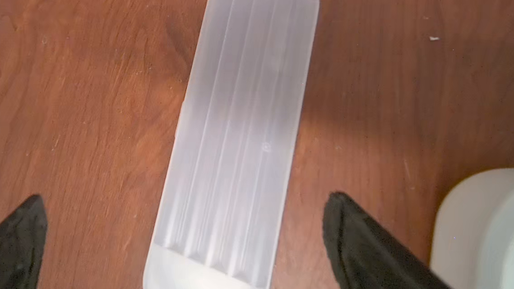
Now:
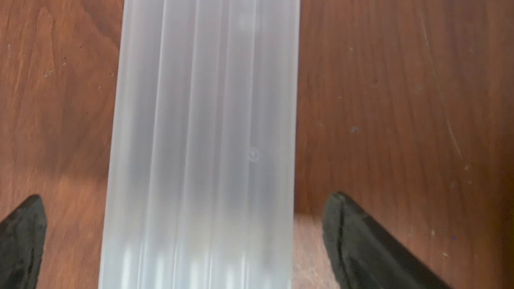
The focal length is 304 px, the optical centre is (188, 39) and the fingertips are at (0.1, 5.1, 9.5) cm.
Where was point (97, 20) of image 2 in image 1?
[176, 44]
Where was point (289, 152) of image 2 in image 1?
[289, 153]
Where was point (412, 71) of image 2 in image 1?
[384, 116]
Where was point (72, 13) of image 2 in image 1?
[160, 36]
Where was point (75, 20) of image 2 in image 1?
[161, 41]
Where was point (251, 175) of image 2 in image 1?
[263, 160]
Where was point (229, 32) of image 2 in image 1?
[262, 68]
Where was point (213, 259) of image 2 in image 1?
[231, 210]
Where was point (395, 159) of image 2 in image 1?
[364, 172]
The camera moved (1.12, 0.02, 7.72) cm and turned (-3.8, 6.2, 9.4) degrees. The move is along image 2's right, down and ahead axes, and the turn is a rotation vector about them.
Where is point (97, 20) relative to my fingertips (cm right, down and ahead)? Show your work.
In image 1: (176, 44)
Lens distortion: small
Corrected for the turn = (176, 44) rotated by (3.8, -6.2, -9.4) degrees = (142, 28)
Shift in x = 142 - 97 = 45 px
Pixels from centre = 142 - 188 = -46 px
Depth = (focal length * move right - pixels from centre * move ahead) / shift = (304 * 1.12 - (-46) * 7.72) / 45 = (340.48 - (-355.12)) / 45 = 695.6 / 45 = 15.5 cm
Right of the camera = (x - centre x) * depth / focal length = (97 - 188) * 15.5 / 304 = -4.6 cm
Down from the camera = (y - centre y) * depth / focal length = (20 - 39) * 15.5 / 304 = -1.0 cm
Offset = (right, down, depth) - fingertips = (-4.6, -1.0, 15.5) - (0.1, 5.1, 9.5) = (-4.7, -6.1, 6.0) cm
Would closing now pinch that exact spot? no
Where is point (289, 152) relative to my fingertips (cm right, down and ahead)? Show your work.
In image 1: (289, 153)
Lens distortion: small, but non-square pixels can throw off triangulation
Depth by eye: about 13.4 cm
Right of the camera: about 4.5 cm
Down from the camera: about 4.7 cm
Offset = (right, down, depth) - fingertips = (4.5, 4.7, 13.4) - (0.1, 5.1, 9.5) = (4.4, -0.4, 3.9) cm
Would closing now pinch that exact spot? no
